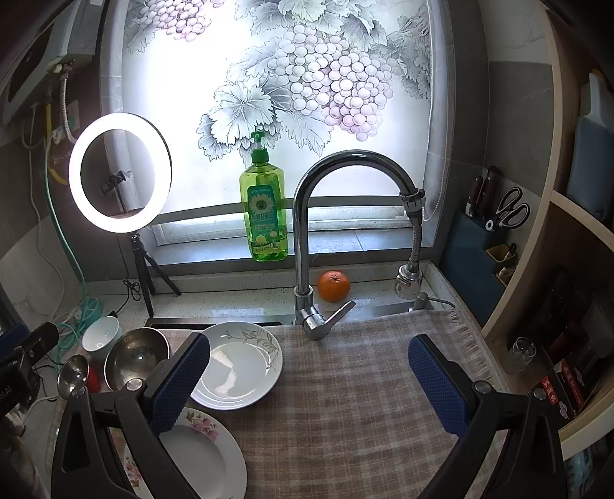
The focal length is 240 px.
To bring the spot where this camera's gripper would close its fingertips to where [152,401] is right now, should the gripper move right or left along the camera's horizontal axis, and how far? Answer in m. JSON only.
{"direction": "left", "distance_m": 0.054}

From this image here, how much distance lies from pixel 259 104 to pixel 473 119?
496 mm

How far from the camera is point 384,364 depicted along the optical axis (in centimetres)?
37.3

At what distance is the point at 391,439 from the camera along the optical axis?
10.43 inches

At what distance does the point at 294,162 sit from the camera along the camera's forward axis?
19.48 inches

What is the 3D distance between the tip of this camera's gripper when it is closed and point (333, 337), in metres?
0.317

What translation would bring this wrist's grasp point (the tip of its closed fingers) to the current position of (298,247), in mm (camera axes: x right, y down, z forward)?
(-16, -67, 240)

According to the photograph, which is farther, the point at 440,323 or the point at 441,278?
the point at 441,278

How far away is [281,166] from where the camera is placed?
1.625 ft

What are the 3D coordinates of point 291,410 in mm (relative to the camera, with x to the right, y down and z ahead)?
(-25, 218, 311)

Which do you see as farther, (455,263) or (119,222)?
(455,263)

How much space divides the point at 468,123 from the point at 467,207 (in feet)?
0.691

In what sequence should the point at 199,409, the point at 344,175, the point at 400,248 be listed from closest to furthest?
1. the point at 199,409
2. the point at 344,175
3. the point at 400,248

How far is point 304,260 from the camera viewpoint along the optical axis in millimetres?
386

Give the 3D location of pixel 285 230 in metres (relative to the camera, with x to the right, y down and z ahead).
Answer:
(-0.050, -0.078, 0.504)

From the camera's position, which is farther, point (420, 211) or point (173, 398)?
point (420, 211)

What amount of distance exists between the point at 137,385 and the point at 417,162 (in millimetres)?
640

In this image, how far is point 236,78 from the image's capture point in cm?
36.6

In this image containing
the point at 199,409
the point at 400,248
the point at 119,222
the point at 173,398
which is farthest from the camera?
the point at 400,248

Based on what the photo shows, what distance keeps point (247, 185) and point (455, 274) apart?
54.0 cm

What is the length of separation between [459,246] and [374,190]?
0.259 meters

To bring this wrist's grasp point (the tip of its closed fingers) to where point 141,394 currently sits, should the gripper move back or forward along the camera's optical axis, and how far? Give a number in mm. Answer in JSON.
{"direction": "back", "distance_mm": 71}

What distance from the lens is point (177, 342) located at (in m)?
0.411

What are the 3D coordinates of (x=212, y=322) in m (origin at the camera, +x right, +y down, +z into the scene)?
(-0.218, 0.128, 0.501)

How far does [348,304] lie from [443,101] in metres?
0.521

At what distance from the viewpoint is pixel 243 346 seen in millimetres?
411

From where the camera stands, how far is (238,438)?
0.891 ft
